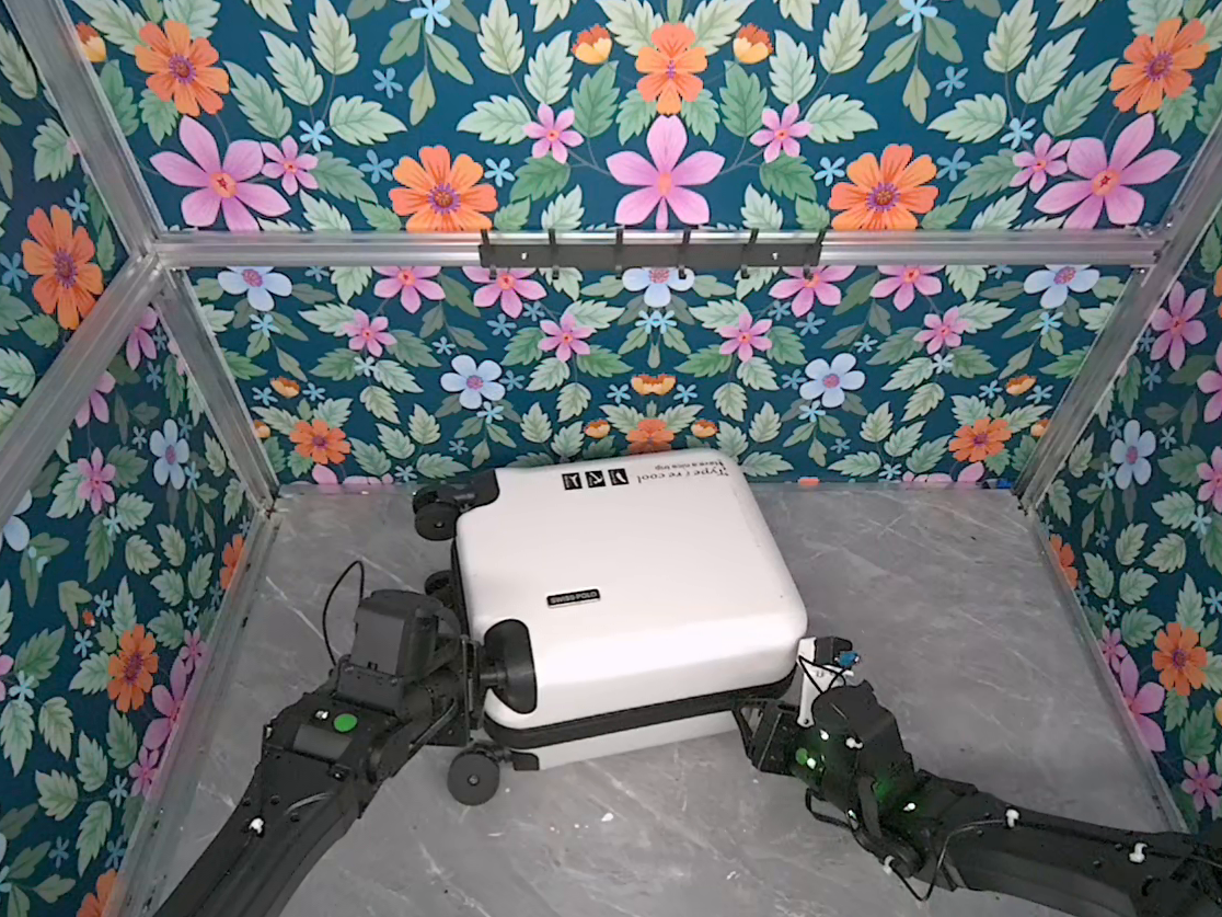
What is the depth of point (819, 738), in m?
0.695
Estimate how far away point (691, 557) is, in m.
0.875
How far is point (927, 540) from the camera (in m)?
1.164
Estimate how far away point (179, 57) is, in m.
0.799
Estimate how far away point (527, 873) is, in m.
0.865
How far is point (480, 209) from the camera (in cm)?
92.1
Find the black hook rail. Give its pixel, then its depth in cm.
(551, 254), 93.3 cm
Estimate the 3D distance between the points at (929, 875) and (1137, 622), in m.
0.605
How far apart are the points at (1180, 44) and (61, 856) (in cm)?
139.4
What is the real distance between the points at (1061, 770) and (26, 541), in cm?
114.4
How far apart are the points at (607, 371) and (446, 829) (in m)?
0.623
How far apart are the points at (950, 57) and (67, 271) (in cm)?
92.8
